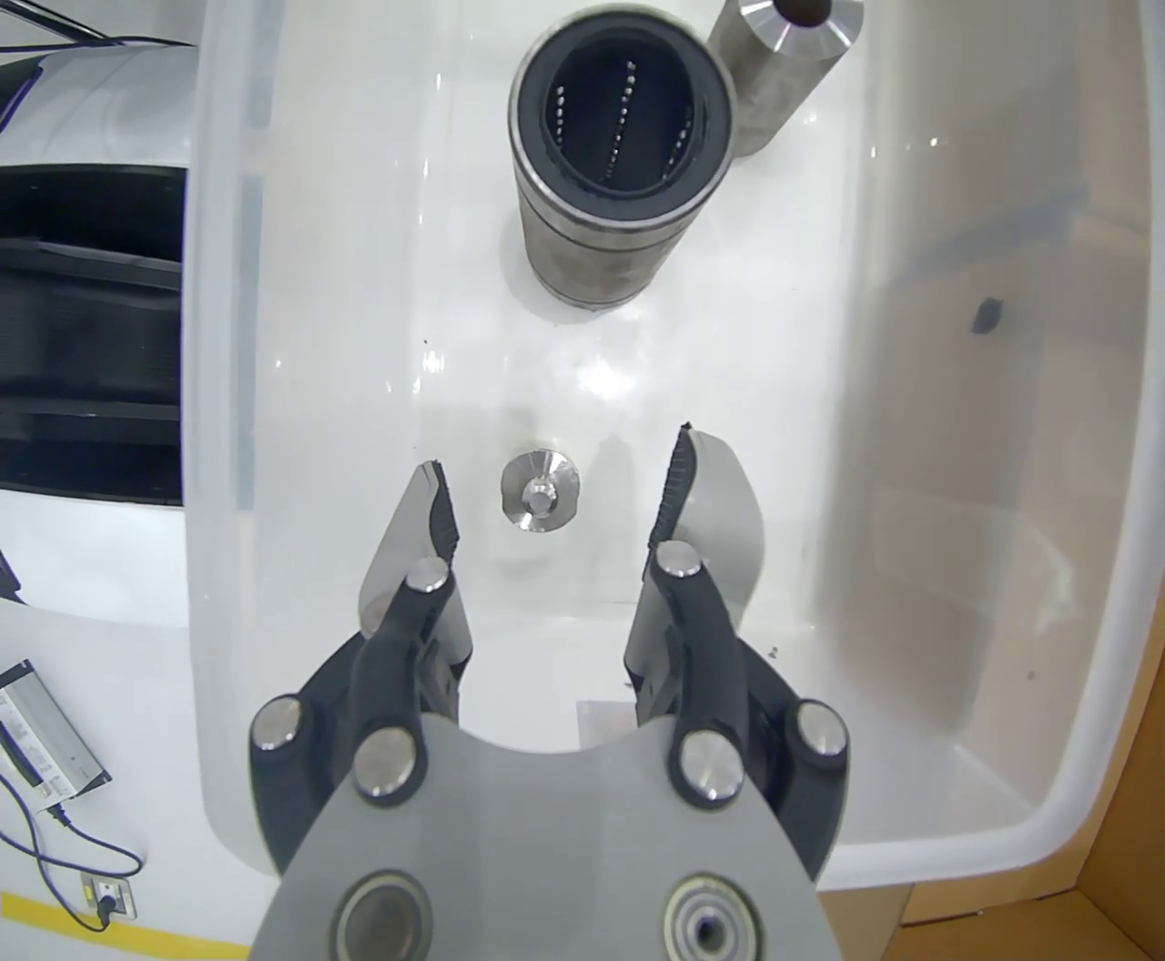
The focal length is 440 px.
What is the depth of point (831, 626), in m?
0.173
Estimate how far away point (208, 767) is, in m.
0.071
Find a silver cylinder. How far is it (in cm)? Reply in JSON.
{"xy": [621, 101], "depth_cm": 10.6}
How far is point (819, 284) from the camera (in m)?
0.164
